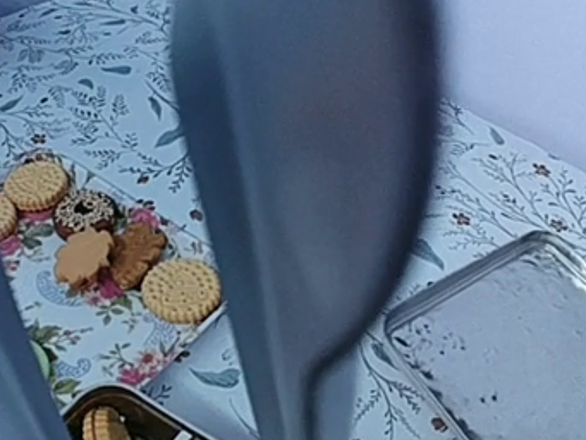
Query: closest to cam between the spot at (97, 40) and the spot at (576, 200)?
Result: spot at (576, 200)
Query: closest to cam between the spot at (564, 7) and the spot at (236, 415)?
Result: spot at (236, 415)
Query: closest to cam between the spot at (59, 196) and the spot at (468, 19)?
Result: spot at (59, 196)
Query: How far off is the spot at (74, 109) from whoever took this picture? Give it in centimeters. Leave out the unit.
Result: 49.5
